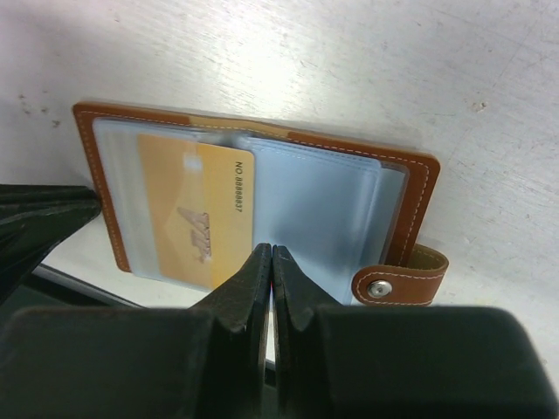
Point (237, 265) lies at roughly eighteen centimetres from the camera.
Seen from the camera, point (251, 311) lies at a depth of eight centimetres.
The distance from the camera to point (307, 42) is twelve centimetres.
The estimated depth of point (92, 133) from the camera is sixteen centimetres.
The camera is separated from point (290, 213) by fifteen centimetres.
The distance from the camera to point (210, 237) is seventeen centimetres.
The distance from the camera to point (116, 167) is seventeen centimetres.
The distance separating point (251, 311) and point (210, 237) is roughly ten centimetres.
